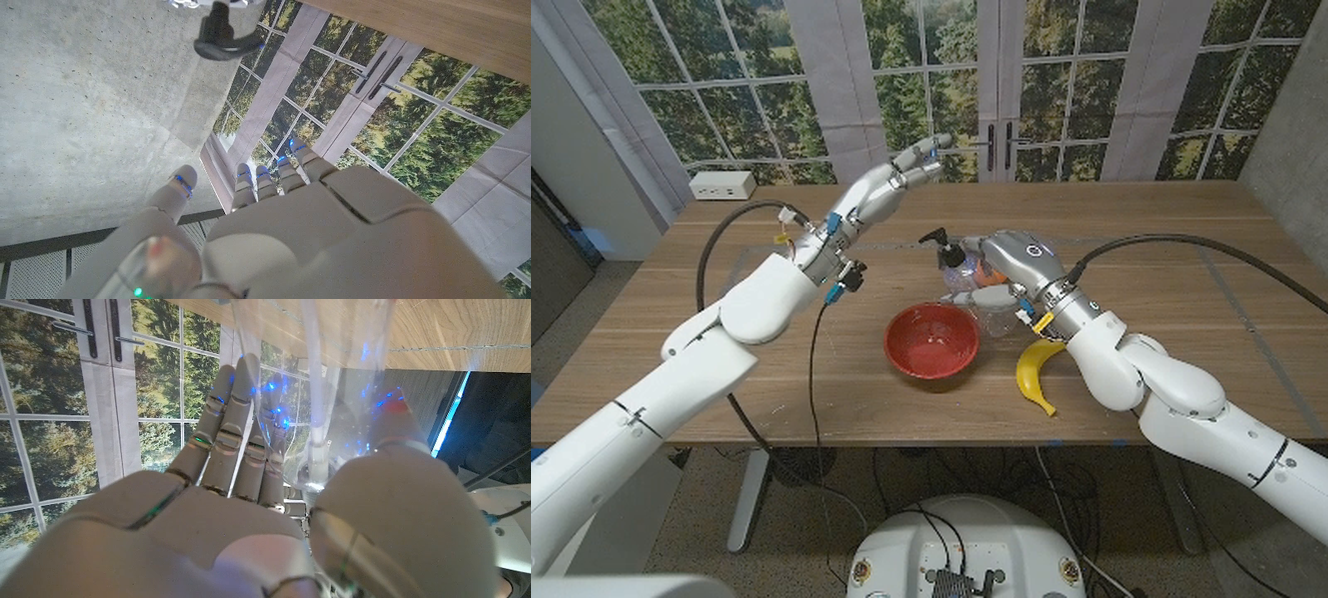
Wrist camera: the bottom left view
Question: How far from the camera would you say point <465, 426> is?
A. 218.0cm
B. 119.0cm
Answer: B

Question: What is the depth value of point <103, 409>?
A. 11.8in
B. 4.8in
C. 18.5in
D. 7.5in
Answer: C

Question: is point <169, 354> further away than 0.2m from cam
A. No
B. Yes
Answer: B

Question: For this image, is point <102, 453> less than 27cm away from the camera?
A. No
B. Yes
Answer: A

